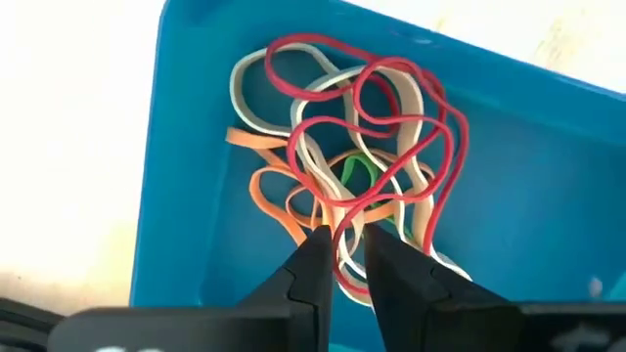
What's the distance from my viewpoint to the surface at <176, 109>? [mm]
103 mm
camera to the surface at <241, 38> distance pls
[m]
0.137 m
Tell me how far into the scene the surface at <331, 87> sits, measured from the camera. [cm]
13.8 cm
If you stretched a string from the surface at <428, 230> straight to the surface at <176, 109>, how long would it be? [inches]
4.8 in
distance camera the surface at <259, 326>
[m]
0.035 m
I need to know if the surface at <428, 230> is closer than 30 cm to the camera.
Yes
